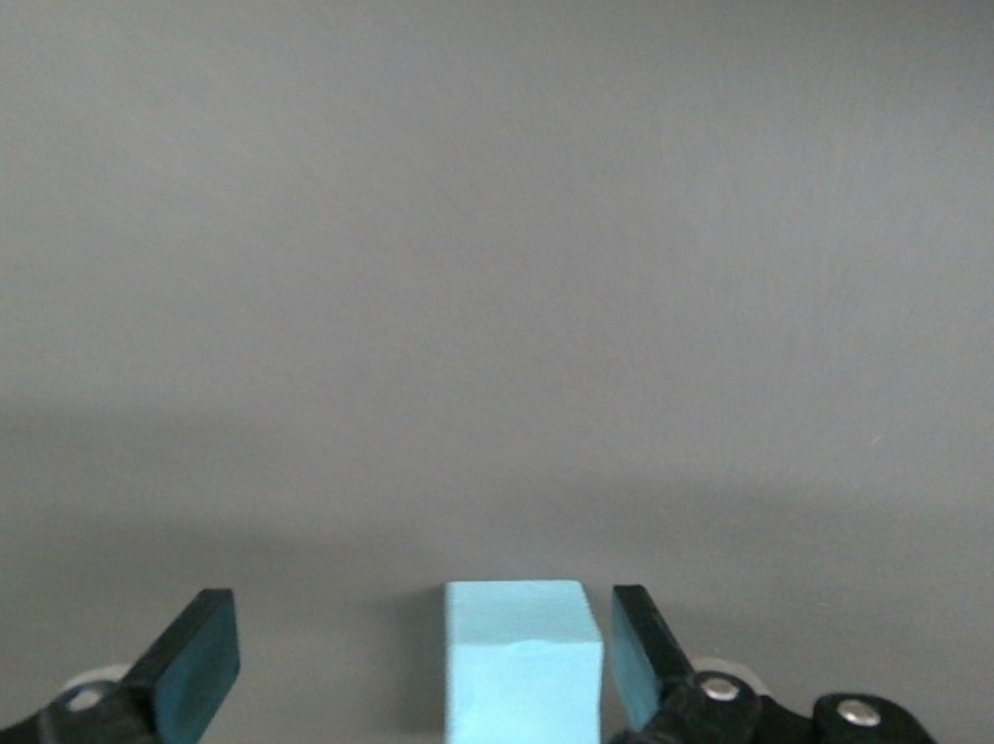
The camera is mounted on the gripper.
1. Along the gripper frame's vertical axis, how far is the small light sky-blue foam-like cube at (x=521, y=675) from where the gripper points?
Down by 0.061 m
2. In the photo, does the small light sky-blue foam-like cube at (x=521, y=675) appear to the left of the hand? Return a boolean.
False
